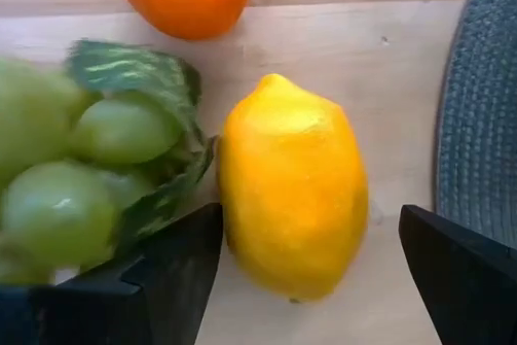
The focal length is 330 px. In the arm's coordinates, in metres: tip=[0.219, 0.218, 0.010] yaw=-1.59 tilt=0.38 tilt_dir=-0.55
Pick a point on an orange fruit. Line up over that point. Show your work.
Orange fruit: pixel (185, 0)
Going straight down, the gripper lands at: (318, 220)
Error right in the image ≈ -0.041 m
Error up in the image ≈ 0.063 m
Image right, in the arm's axes = (cos(yaw), sin(yaw)) = (cos(-1.59), sin(-1.59)) = (-0.019, -1.000)
Image up, in the arm's axes = (-sin(yaw), cos(yaw)) = (1.000, -0.019)
Move = error right × image right + error up × image up = -0.041 × (-0.019, -1.000) + 0.063 × (1.000, -0.019) = (0.064, 0.040) m
New position = tip + move = (0.219, 0.218) + (0.064, 0.040) = (0.283, 0.258) m
Distance to move = √(0.064² + 0.040²) = 0.075 m
Already lined up (within 0.02 m)? 0.075 ≥ 0.02, so no
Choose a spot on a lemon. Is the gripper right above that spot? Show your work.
Lemon: pixel (293, 184)
Going straight down, the gripper lands at: (318, 220)
Error right in the image ≈ -0.013 m
Error up in the image ≈ 0.014 m
Image right, in the arm's axes = (cos(yaw), sin(yaw)) = (cos(-1.59), sin(-1.59)) = (-0.019, -1.000)
Image up, in the arm's axes = (-sin(yaw), cos(yaw)) = (1.000, -0.019)
Move = error right × image right + error up × image up = -0.013 × (-0.019, -1.000) + 0.014 × (1.000, -0.019) = (0.014, 0.013) m
New position = tip + move = (0.219, 0.218) + (0.014, 0.013) = (0.233, 0.231) m
Distance to move = √(0.014² + 0.013²) = 0.019 m
Lined up (within 0.02 m)? 0.019 < 0.02, so yes
